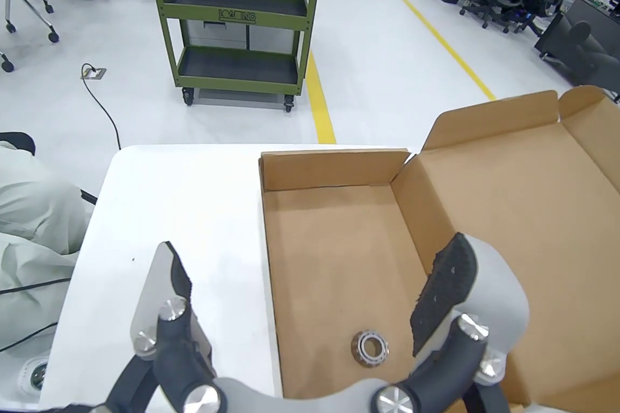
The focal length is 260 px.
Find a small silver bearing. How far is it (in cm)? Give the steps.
Location: (370, 348)
Edge pixels: (351, 352), (388, 345)
Span in pixels = √((388 - 351)² + (352 - 345)²) = 38 px
True span ≈ 3.9 cm
Distance from the camera = focal length · true span / span in pixels = 260 · 3.9 / 38 = 26.7 cm
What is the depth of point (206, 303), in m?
0.29
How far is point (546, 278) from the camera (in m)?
0.25
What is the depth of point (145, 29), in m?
1.68
